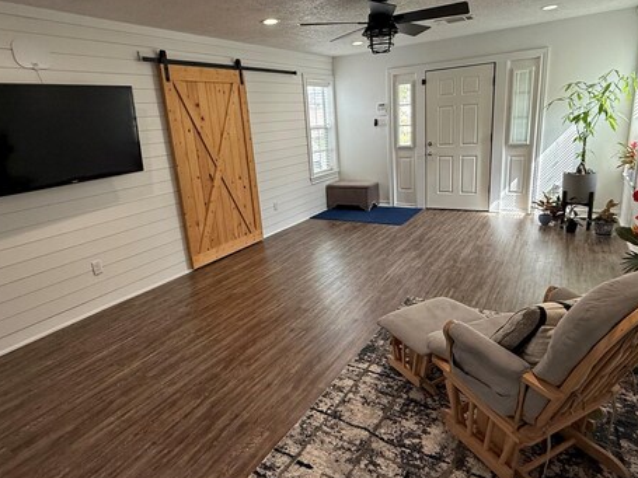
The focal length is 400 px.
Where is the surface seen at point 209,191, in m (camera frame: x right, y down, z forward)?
(-1.25, -0.55, 4.52)

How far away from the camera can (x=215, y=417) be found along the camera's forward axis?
2213mm

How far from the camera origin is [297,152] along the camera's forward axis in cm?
595

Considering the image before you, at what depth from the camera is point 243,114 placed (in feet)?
15.8

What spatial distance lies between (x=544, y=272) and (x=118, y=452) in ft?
12.0

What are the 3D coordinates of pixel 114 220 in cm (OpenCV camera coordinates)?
(-189, -17, 364)

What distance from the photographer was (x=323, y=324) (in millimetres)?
3091

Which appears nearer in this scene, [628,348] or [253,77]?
[628,348]

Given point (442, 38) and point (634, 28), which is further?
point (442, 38)

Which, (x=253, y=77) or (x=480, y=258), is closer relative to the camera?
(x=480, y=258)

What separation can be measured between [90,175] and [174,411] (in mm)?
2101

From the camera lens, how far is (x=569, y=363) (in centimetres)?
134

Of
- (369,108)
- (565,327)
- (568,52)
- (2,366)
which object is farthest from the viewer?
(369,108)

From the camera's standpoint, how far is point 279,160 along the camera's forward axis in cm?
560

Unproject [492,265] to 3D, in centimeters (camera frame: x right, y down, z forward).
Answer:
(174, 26, 398)

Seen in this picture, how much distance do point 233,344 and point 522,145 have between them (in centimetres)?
482

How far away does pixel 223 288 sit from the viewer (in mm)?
3916

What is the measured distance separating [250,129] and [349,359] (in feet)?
11.1

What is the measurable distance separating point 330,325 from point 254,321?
623mm

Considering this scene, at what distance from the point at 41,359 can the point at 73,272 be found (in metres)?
0.77

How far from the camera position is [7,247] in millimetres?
2951

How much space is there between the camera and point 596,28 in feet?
15.5

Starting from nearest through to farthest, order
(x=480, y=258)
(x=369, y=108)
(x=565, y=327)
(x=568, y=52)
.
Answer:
(x=565, y=327) < (x=480, y=258) < (x=568, y=52) < (x=369, y=108)
